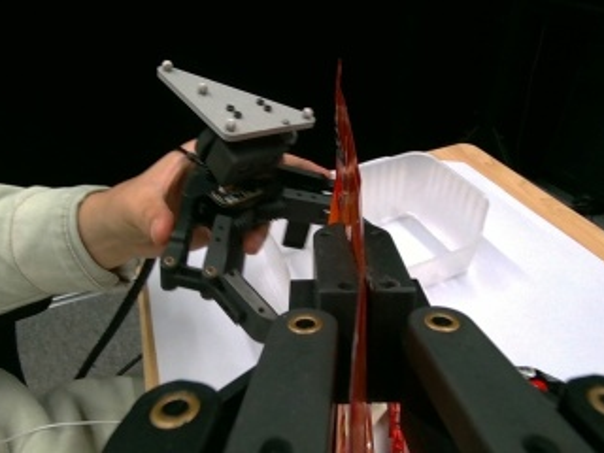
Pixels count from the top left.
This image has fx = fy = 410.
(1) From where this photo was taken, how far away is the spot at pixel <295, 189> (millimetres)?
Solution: 287 mm
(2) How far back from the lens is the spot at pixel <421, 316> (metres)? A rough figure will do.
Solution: 0.07 m
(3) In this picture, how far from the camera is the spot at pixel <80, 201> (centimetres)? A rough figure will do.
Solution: 30 cm
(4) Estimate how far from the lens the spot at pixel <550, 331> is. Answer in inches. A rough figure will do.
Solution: 16 in
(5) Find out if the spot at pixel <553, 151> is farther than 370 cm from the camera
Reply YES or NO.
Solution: NO
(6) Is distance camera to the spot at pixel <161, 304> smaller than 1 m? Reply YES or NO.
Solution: YES
